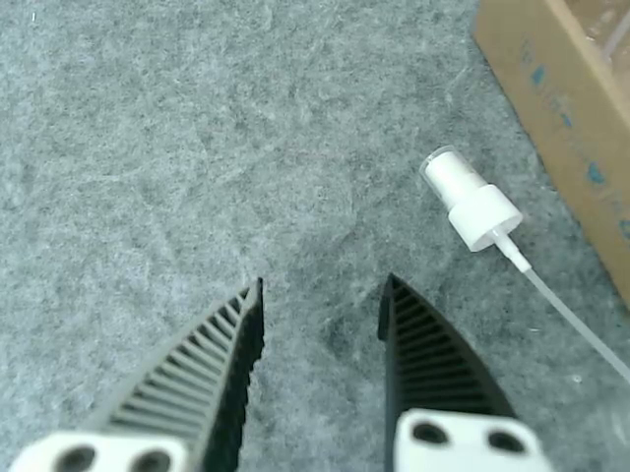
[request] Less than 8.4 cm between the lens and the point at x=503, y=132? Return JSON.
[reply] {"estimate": false}
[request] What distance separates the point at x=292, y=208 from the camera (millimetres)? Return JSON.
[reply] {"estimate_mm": 177}
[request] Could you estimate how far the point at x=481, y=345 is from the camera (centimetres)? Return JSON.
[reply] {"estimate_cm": 16.2}
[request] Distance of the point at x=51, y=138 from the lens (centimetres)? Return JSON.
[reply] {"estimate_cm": 18.8}
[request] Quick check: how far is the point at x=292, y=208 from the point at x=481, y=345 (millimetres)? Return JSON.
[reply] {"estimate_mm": 86}
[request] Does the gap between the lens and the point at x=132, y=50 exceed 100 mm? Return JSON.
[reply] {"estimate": true}
